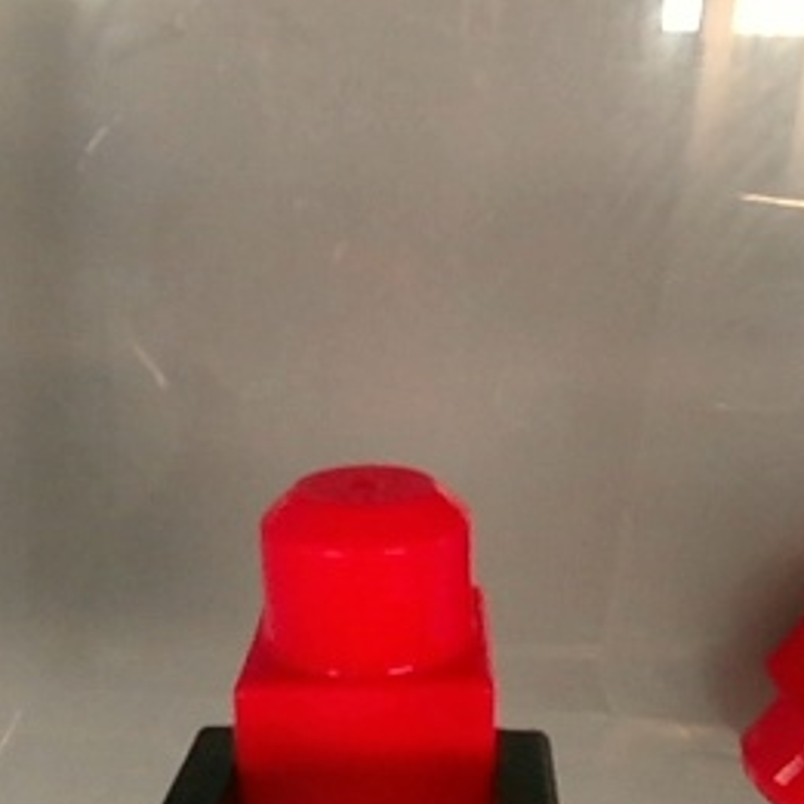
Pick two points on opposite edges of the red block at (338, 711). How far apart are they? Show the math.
Actual span ≈ 3.0 cm
Opposite edges: (235, 715), (493, 706)
Span in the image = √((493 - 235)² + (715 - 706)²) = 258 px
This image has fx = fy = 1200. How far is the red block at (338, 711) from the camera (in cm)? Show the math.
Depth = focal length × actual span / span in the image = 1200 × 3.0 / 258 = 14.0 cm
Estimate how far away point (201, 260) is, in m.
0.261
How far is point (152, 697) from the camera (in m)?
0.288
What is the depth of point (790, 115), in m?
0.258
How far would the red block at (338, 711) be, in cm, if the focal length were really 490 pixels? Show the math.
Depth = focal length × actual span / span in the image = 490 × 3.0 / 258 = 5.7 cm
